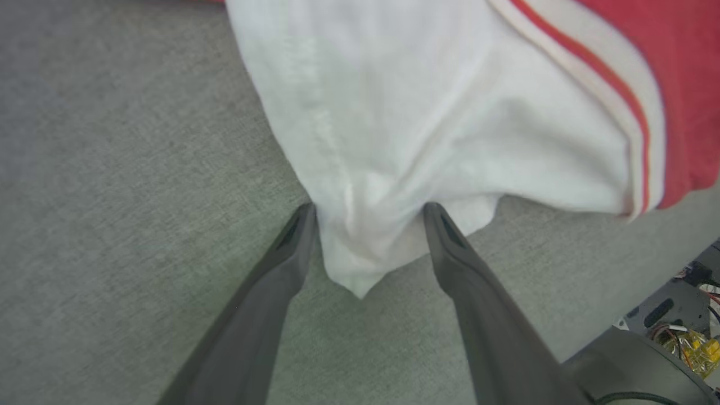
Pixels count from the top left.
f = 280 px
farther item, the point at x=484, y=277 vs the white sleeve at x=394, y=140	The white sleeve at x=394, y=140
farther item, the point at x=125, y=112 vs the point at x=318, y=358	The point at x=318, y=358
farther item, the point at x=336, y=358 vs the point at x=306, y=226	The point at x=336, y=358
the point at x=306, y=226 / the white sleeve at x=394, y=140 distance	4.1 cm
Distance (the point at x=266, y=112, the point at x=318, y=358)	10.0 cm
